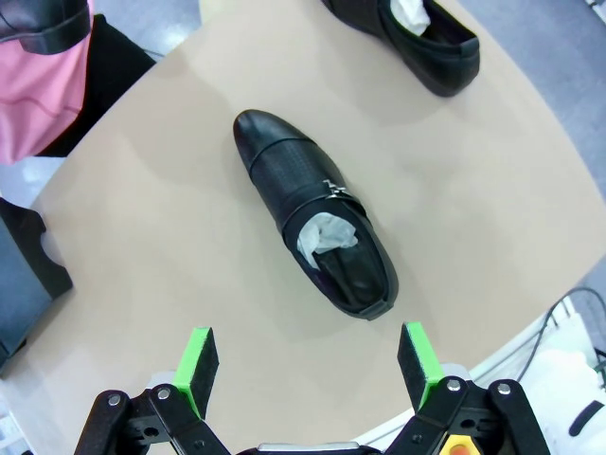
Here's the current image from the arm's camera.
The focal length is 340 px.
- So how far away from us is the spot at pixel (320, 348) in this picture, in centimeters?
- 40.2 cm
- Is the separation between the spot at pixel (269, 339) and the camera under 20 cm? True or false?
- false
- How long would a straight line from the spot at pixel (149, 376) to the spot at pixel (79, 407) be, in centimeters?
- 21.4 cm
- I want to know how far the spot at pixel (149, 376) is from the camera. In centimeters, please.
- 44.6 cm
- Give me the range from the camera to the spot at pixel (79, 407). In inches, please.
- 18.9 in
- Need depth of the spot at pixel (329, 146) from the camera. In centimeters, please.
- 39.9 cm
